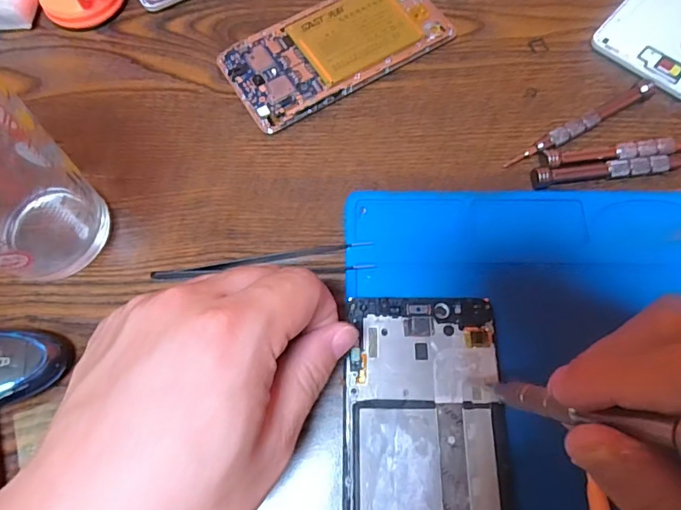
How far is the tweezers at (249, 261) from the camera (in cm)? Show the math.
Edges: (150, 278), (369, 245)
Physical size across the line of sight ≈ 11.6 cm
Size in pixels = sqrt((369 - 150)^2 + (278 - 245)^2) = 221 px
Focal length ≈ 480 px
Depth = focal length * physical size / size in pixels = 480 * 11.6 / 221 = 25.2 cm
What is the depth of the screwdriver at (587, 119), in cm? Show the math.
Edges: (503, 167), (652, 85)
Physical size across the line of sight ≈ 9.9 cm
Size in pixels = sqrt((652 - 503)^2 + (167 - 85)^2) = 170 px
Depth = focal length * physical size / size in pixels = 480 * 9.9 / 170 = 28.0 cm
